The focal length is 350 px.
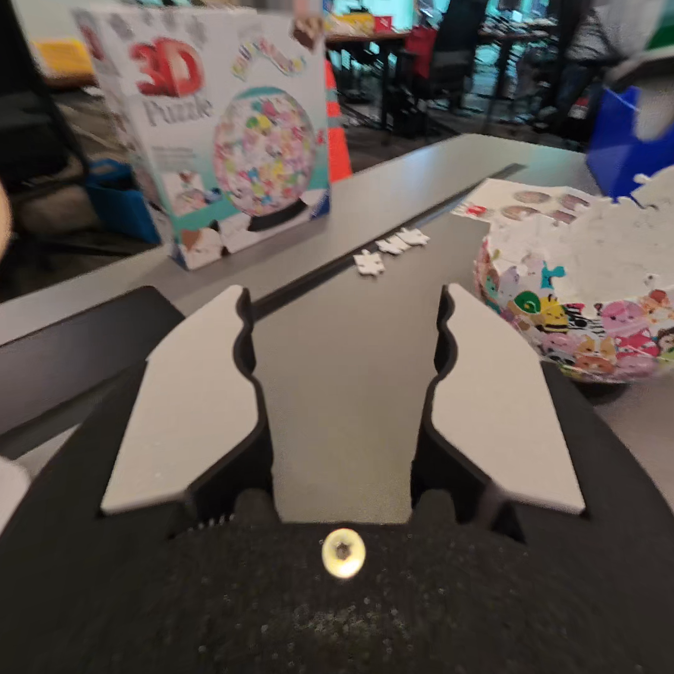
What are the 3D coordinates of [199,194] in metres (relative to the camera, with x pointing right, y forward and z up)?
(-0.123, 0.306, 0.129)

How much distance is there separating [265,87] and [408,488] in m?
0.34

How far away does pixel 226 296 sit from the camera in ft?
0.38

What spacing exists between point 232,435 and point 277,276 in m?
0.27

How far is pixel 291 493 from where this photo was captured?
0.18 m

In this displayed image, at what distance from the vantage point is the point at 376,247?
1.179ft

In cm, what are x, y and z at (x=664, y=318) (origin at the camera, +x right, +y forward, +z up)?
(13.8, 14.1, 0.8)

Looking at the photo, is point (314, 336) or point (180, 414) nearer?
point (180, 414)

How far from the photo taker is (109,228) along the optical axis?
183.5 centimetres

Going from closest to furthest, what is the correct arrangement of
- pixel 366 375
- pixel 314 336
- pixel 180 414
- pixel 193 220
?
pixel 180 414
pixel 366 375
pixel 314 336
pixel 193 220

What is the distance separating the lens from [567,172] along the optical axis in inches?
19.85

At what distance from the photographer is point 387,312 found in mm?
282

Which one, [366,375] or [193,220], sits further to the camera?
[193,220]

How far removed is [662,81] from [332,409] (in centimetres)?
32.6

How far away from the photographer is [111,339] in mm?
272

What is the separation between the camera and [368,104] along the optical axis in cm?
422.1

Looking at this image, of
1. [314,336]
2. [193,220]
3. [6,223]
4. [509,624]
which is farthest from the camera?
[193,220]

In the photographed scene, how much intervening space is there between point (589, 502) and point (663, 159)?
0.51m

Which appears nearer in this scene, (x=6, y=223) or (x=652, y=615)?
(x=652, y=615)

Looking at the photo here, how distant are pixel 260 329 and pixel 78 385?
12.3 centimetres

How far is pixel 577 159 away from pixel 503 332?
0.65m

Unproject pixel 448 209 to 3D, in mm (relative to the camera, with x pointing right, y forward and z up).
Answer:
(141, 422, 163)

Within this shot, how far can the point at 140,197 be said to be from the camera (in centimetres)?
158.3
